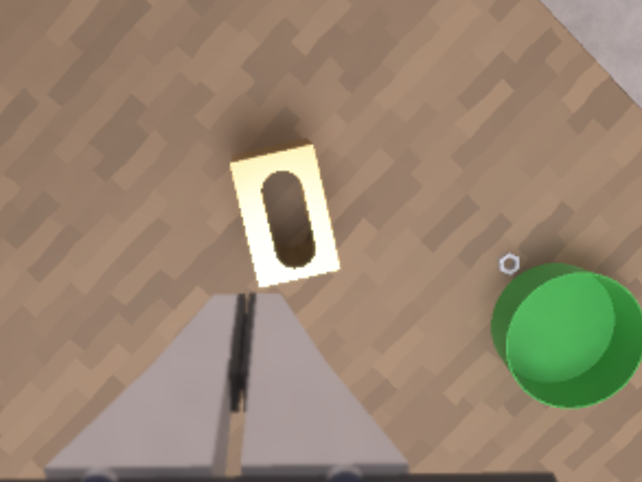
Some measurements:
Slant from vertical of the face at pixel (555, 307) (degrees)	90
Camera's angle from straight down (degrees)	13
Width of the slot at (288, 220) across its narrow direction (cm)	3.0
